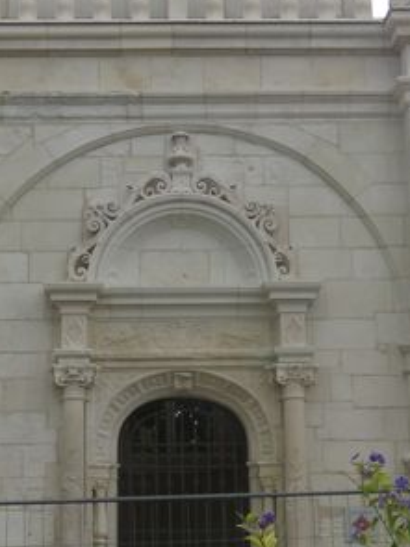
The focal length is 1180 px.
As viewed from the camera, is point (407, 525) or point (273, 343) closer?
point (407, 525)

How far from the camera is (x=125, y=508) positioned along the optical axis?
40.2 feet

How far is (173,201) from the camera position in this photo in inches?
496

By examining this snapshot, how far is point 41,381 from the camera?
12.2 metres

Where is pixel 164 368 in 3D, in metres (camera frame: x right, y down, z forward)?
(-0.42, 0.97, 12.25)

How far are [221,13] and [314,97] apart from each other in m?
1.41

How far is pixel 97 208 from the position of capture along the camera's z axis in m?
12.5

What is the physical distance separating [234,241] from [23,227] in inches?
89.1

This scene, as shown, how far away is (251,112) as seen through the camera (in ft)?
42.4

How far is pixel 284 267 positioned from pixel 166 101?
2249 millimetres

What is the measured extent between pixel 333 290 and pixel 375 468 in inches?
287

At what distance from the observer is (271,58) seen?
13.0 meters

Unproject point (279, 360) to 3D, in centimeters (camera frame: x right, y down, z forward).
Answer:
(76, 89, 1219)

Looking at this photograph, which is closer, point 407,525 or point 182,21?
point 407,525

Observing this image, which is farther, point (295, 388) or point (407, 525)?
point (295, 388)

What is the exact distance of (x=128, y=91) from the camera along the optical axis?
41.9 ft

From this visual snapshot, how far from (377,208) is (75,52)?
3701 millimetres

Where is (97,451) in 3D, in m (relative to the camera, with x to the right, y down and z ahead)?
(-1.09, 1.80, 12.01)

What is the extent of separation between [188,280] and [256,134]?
1.79 m

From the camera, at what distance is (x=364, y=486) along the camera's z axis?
5.22 meters

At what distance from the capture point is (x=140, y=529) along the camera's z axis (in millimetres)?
12143
